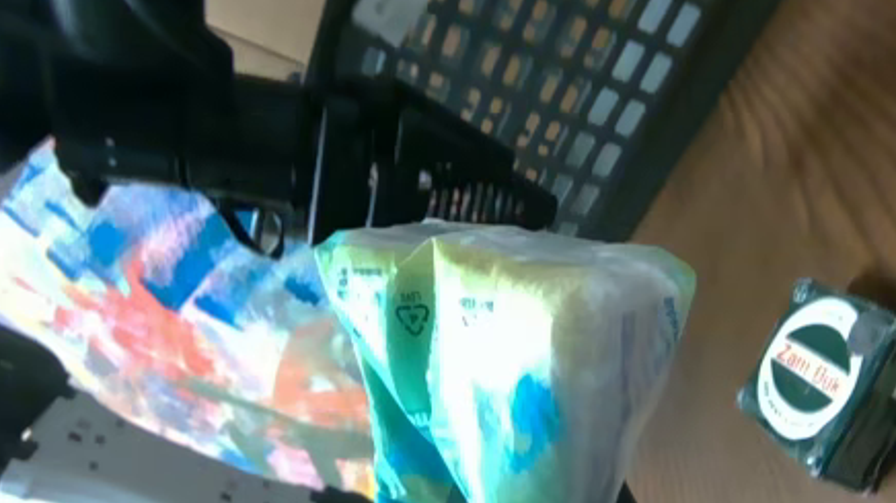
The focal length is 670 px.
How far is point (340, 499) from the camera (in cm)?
54.7
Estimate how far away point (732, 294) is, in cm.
37.0
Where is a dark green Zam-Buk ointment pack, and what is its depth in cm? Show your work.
Position in the image: (835, 395)
Endpoints: (800, 461), (879, 307)
Span in pixels = sqrt((879 - 800)^2 + (461 - 307)^2) = 173 px
Real span ≈ 6.1 cm
Distance from the camera = focal length * real span / span in pixels = 670 * 6.1 / 173 = 23.6 cm
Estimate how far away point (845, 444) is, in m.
0.230
